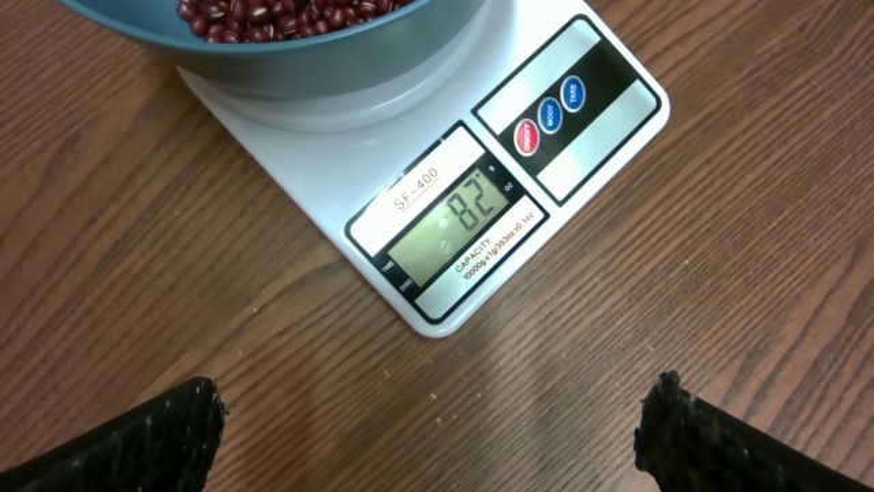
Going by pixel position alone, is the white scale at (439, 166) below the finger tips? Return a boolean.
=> False.
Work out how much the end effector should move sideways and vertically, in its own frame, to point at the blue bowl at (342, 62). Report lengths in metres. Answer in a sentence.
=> In gripper coordinates, pointing the fingers straight at the blue bowl at (342, 62) calls for a shift of 0.026 metres left and 0.064 metres up.
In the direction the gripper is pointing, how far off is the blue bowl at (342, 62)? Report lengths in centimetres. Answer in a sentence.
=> The remaining forward travel before the fingers are even with the blue bowl at (342, 62) is 6.0 centimetres.
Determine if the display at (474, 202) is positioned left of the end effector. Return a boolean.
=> False
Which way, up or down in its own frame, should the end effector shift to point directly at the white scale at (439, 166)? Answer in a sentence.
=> To aim directly at the white scale at (439, 166), the end effector must shift, in its own frame, up.
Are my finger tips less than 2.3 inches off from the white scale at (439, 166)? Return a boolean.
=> False
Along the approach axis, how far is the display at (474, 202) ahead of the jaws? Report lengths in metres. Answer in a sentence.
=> For the fingertips to be even with the display at (474, 202), the arm must advance 0.102 metres.
